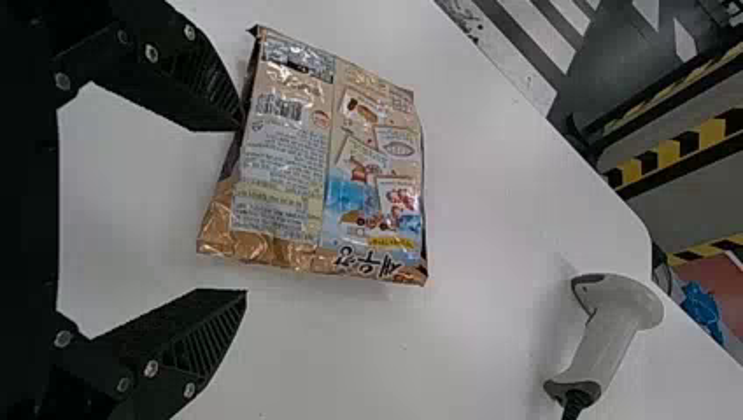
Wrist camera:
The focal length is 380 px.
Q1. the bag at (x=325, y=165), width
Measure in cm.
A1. About 14.9cm across.

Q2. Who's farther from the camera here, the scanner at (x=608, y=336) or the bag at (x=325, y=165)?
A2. The scanner is the farther one.

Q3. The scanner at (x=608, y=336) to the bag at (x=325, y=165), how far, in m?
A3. Just about 0.306m.

